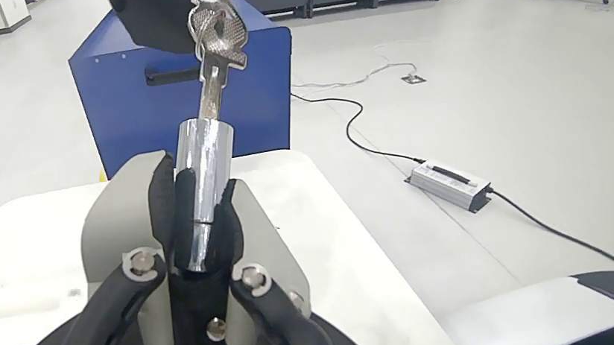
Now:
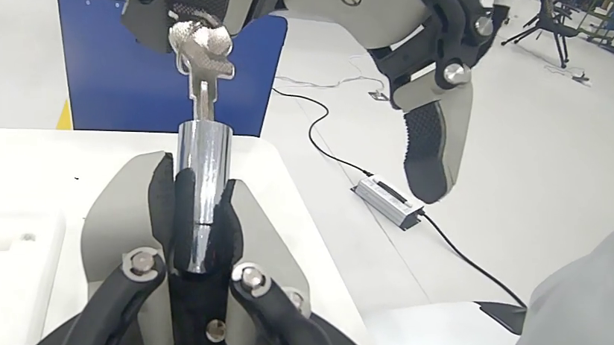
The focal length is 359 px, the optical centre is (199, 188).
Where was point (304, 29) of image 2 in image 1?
[317, 32]
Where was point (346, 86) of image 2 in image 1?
[375, 78]
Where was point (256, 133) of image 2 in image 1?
[286, 145]
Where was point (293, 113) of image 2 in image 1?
[325, 117]
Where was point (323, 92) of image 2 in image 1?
[352, 89]
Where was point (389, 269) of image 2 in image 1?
[467, 258]
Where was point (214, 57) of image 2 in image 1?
moved
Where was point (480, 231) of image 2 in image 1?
[561, 196]
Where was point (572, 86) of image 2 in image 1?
out of view
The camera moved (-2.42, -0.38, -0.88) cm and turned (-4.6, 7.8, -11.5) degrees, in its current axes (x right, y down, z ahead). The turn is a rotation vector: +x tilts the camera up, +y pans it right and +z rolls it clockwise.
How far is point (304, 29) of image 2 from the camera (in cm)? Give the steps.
In image 1: (317, 32)
Lens distortion: small
Without the rotation = (317, 32) rotated by (4.6, -7.8, 11.5) degrees = (299, 26)
Disparity in x = 299 - 304 = -5 px, too small to triangulate
Estimated depth ~ 349.1 cm
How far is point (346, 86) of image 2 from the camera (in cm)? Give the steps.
In image 1: (375, 78)
Lens distortion: small
Without the rotation = (375, 78) rotated by (4.6, -7.8, 11.5) degrees = (341, 85)
Disparity in x = 341 - 346 = -5 px, too small to triangulate
Estimated depth ~ 255.4 cm
